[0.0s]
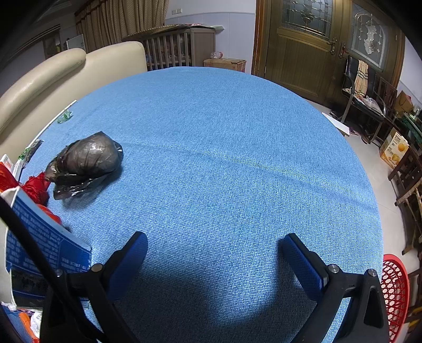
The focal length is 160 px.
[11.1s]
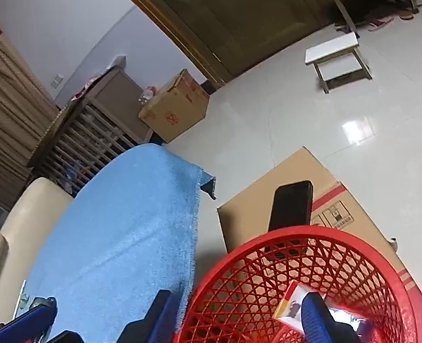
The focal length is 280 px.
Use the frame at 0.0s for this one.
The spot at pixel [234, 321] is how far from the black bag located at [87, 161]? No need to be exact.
0.18 metres
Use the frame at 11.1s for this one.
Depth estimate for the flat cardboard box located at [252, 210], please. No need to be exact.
0.52 metres
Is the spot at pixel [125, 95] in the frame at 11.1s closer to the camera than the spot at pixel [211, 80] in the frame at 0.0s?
No
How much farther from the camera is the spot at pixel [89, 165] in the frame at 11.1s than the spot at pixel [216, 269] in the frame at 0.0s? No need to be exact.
2.39 metres
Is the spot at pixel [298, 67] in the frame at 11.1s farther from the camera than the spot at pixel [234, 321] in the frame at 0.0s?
Yes
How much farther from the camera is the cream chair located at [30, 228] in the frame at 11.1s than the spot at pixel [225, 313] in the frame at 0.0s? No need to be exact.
0.89 metres
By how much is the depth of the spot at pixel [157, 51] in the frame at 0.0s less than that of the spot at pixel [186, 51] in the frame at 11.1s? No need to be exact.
0.99 metres
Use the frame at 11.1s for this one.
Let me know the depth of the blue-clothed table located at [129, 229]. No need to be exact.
0.41 metres
